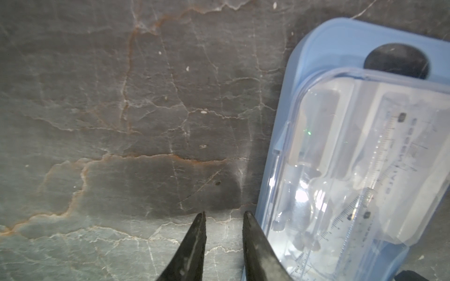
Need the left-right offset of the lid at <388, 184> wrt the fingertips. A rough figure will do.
Best guess: 9 centimeters right.
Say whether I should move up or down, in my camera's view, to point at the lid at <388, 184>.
Go up.
